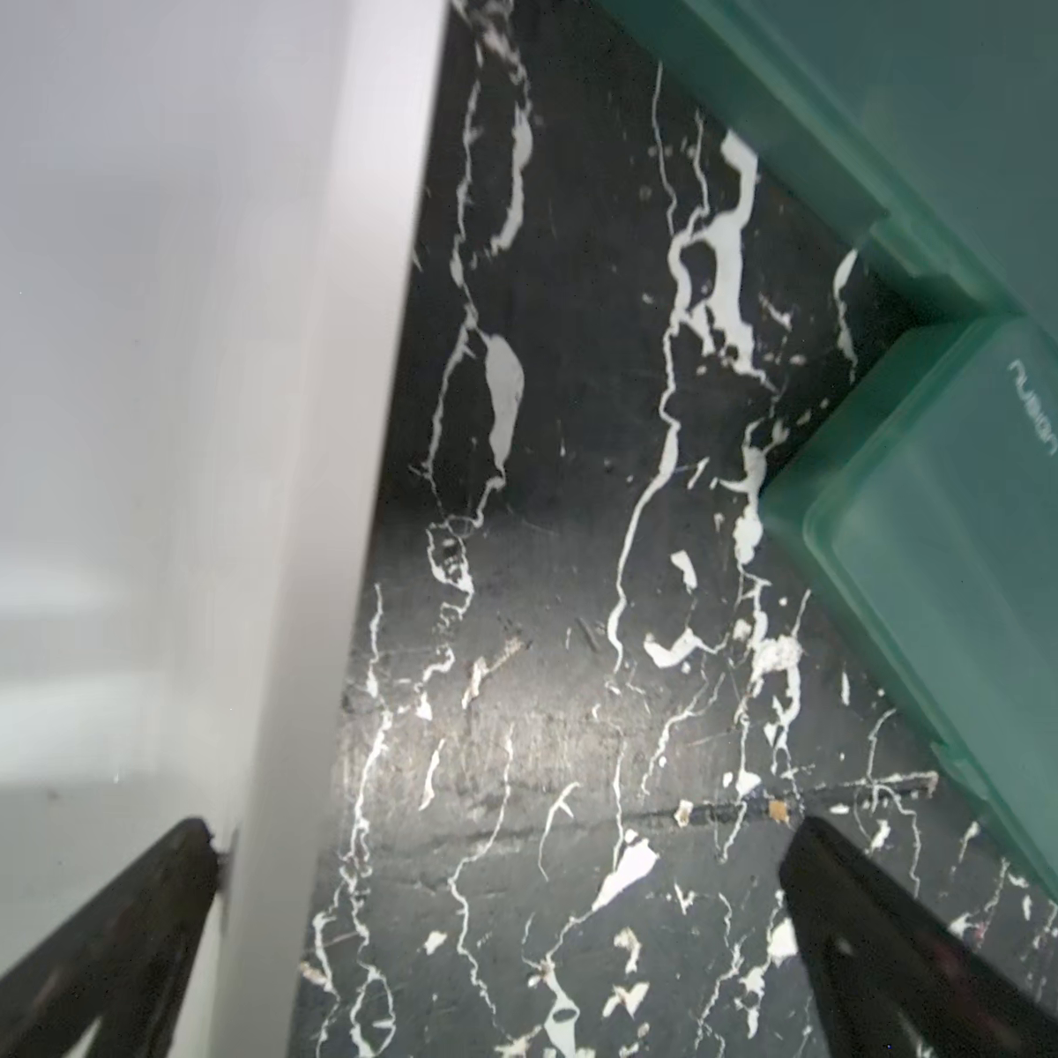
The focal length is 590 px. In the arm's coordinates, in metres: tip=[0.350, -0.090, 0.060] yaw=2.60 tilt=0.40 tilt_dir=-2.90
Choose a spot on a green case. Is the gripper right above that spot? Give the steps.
Green case: at (941, 509)
Where the gripper would land: (449, 703)
Gap right in the picture ≈ 0.109 m
Gap up in the picture ≈ 0.044 m
Picture right, in the arm's axes = (cos(yaw), sin(yaw)) = (cos(2.60), sin(2.60)) = (-0.857, 0.516)
Picture up, in the arm's axes = (-sin(yaw), cos(yaw)) = (-0.516, -0.857)
Move = gap right × picture right + gap up × picture up = 0.109 × (-0.857, 0.516) + 0.044 × (-0.516, -0.857) = (-0.116, 0.019) m
Goal = tip + move = (0.350, -0.090) + (-0.116, 0.019) = (0.234, -0.071) m
Length of the move = √((-0.116)² + 0.019²) = 0.118 m
Lined up (within 0.02 m)? 0.118 ≥ 0.02, so no
